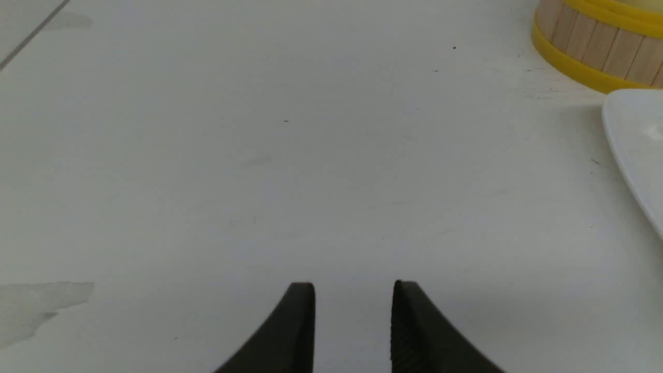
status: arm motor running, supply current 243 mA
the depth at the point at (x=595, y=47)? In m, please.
0.37

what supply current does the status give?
the supply current is 243 mA.

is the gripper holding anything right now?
no, it's empty

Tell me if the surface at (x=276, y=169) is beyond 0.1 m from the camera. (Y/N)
Y

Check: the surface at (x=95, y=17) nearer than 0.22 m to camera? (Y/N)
N

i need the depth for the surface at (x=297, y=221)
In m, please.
0.29

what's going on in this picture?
a dark two-fingered gripper is over a scuffed pale surface, with part of a white object and a round yellow-edged thing with wood-look sides at the right.

